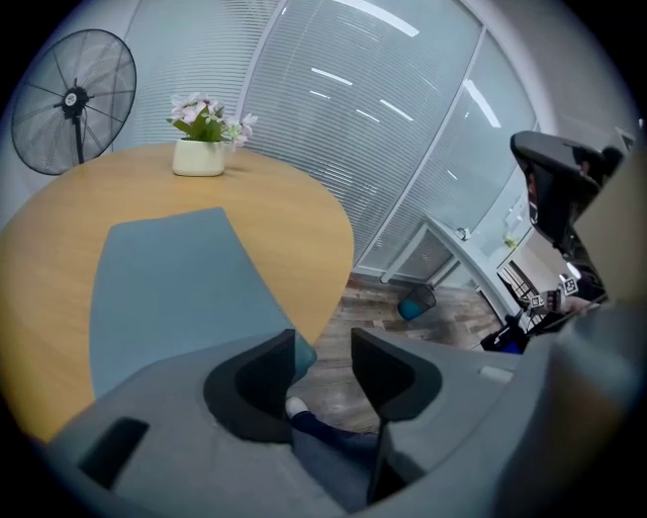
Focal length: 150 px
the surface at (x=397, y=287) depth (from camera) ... 148 cm
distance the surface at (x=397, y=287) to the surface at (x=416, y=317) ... 38 cm
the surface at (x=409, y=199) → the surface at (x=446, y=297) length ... 163 cm
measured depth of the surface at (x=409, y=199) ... 98 cm
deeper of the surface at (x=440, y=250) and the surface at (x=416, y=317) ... the surface at (x=440, y=250)
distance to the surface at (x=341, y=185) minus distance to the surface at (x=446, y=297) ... -83 cm
